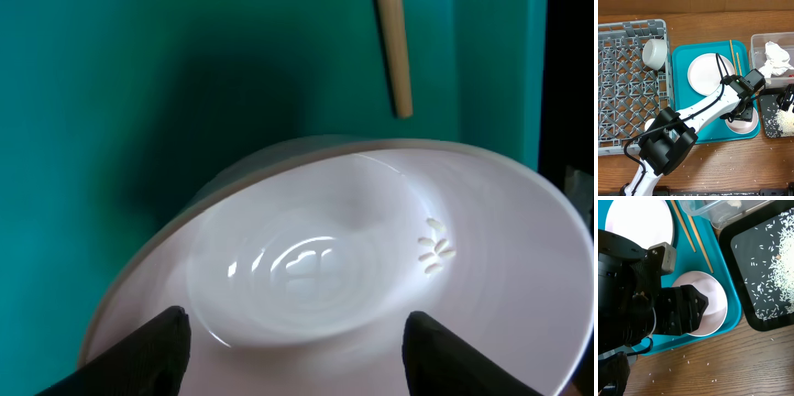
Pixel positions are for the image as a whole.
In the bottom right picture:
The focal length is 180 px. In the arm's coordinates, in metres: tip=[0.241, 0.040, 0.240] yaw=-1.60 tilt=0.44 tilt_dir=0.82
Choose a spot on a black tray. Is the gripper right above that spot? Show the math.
Black tray: at (742, 265)
Where the gripper would land: (758, 298)
Error right in the picture: about -0.031 m
Error up in the picture: about 0.062 m
Picture right, in the arm's axes = (cos(yaw), sin(yaw)) = (cos(-1.60), sin(-1.60)) = (-0.029, -1.000)
Picture up, in the arm's axes = (-sin(yaw), cos(yaw)) = (1.000, -0.029)
Move = error right * picture right + error up * picture up = -0.031 * (-0.029, -1.000) + 0.062 * (1.000, -0.029) = (0.063, 0.029) m
New position = tip + move = (0.241, 0.040) + (0.063, 0.029) = (0.304, 0.069) m
Distance to move = sqrt(0.063^2 + 0.029^2) = 0.069 m
Lined up (within 0.02 m)? 0.069 >= 0.02, so no
